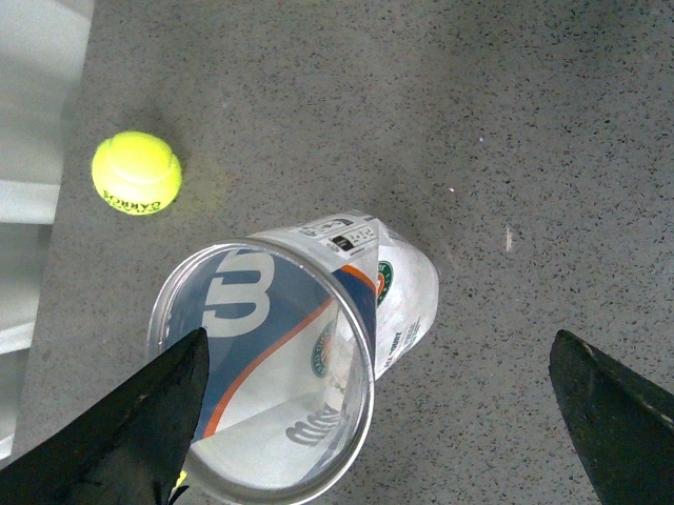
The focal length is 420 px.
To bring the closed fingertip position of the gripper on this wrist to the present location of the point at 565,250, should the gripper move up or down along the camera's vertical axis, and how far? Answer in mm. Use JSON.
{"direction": "up", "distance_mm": 26}

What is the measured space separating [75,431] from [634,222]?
31.1 cm

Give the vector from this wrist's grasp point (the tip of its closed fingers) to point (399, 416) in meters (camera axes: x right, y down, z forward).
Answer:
(0.039, 0.098, 0.216)

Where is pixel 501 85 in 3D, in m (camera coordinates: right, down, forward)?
(0.115, -0.121, 0.291)

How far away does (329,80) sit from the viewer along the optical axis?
0.334 metres

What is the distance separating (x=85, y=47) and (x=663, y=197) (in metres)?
0.525

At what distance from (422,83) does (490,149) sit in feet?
0.231

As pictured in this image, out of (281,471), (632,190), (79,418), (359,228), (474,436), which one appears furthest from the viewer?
(474,436)

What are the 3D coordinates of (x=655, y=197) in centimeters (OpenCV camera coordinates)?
(20.1, -3.9, 26.2)

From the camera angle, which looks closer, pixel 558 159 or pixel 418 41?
pixel 558 159

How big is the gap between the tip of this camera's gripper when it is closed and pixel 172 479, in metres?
0.051

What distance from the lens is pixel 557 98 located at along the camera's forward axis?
0.918ft

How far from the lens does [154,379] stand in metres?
0.079

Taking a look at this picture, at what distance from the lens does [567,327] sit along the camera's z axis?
279 millimetres

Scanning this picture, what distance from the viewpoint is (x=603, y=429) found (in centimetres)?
8.2

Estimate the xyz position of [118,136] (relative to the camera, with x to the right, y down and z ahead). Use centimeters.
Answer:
(-17.7, -9.9, 33.8)

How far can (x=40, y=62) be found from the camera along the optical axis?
0.402 metres

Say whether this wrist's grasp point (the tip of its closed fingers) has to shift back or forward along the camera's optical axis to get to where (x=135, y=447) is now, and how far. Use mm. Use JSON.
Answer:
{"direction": "back", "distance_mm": 32}

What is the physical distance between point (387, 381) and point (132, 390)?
0.266m

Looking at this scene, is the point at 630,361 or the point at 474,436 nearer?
the point at 630,361

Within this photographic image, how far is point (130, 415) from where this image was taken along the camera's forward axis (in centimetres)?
6.9

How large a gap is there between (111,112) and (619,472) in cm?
47.3

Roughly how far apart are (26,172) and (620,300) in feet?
1.693

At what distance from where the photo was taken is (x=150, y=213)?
36.4 centimetres

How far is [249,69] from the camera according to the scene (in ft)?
1.180

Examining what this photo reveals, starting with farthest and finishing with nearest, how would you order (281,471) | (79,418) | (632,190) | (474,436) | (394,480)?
(394,480) > (474,436) > (632,190) > (281,471) > (79,418)

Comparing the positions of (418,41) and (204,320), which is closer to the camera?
(204,320)
